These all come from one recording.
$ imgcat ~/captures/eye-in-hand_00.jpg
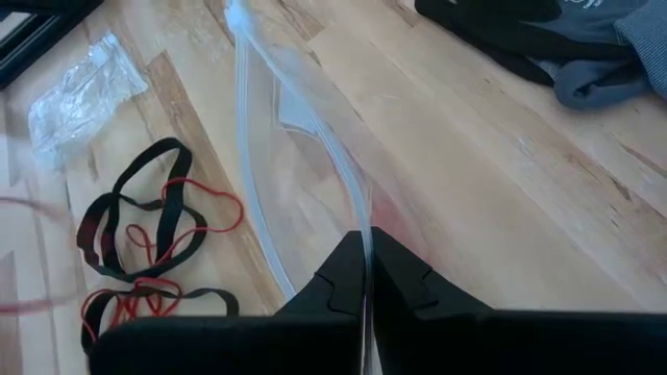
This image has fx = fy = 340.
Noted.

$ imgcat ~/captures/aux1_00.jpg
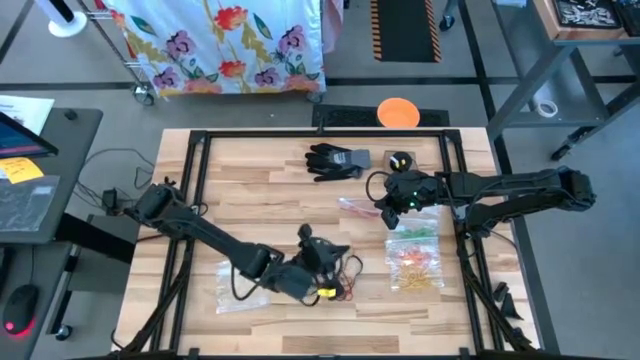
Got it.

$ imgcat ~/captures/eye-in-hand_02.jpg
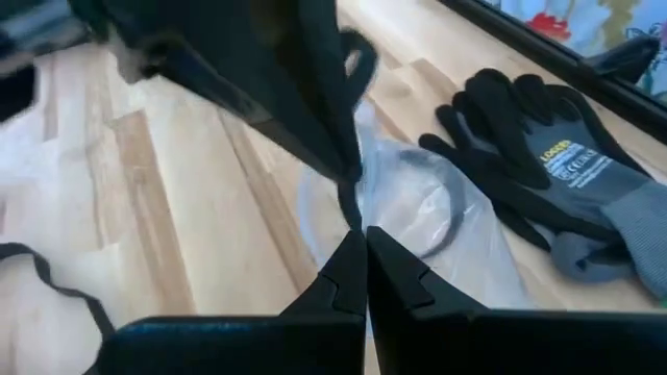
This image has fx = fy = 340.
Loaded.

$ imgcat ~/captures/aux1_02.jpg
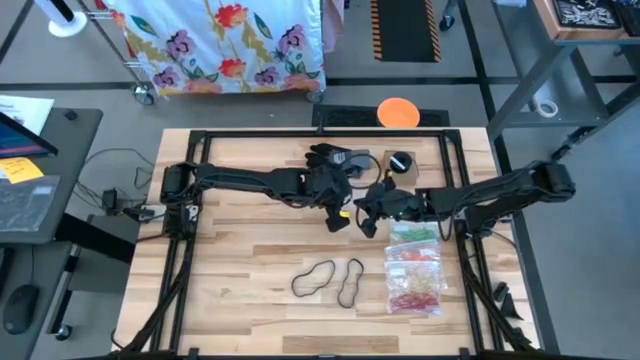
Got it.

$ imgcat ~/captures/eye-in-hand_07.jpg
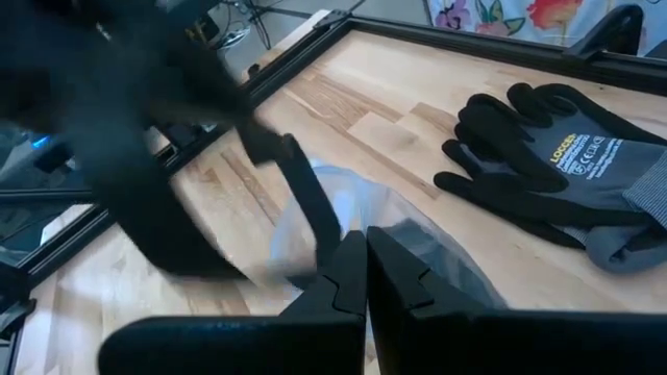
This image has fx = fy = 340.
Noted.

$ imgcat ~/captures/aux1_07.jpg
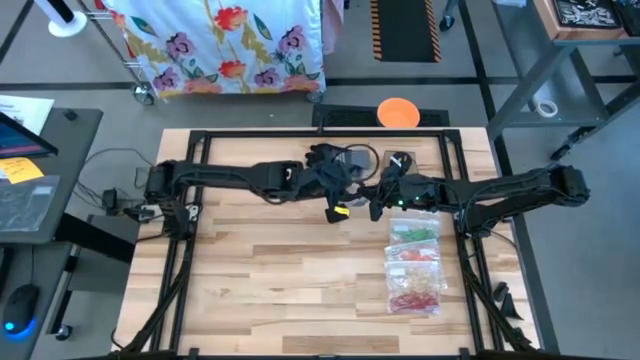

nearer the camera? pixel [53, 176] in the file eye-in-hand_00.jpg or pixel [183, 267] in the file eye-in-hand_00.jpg Pixel [183, 267] in the file eye-in-hand_00.jpg.
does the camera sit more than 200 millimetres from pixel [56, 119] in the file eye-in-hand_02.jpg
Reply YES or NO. YES
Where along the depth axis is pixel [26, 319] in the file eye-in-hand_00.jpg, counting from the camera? 338 millimetres or so.
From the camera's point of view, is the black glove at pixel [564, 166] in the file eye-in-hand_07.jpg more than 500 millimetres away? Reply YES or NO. NO
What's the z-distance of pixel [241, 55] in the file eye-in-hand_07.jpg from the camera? Depth: 3311 millimetres.
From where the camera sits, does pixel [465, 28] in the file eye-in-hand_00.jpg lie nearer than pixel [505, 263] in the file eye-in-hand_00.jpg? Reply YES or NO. NO
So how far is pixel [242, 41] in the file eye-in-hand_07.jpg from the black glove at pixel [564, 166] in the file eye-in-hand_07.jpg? About 3677 millimetres.
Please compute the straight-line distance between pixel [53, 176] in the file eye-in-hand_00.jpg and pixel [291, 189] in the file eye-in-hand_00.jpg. Roughly 325 millimetres.
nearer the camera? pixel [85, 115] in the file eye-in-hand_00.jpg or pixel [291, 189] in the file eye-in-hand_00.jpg Pixel [291, 189] in the file eye-in-hand_00.jpg is closest.
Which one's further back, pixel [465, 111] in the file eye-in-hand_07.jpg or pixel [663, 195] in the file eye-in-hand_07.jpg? The more distant is pixel [465, 111] in the file eye-in-hand_07.jpg.
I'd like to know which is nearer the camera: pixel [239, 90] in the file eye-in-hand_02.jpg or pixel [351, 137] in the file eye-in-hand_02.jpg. It looks like pixel [239, 90] in the file eye-in-hand_02.jpg is nearer.
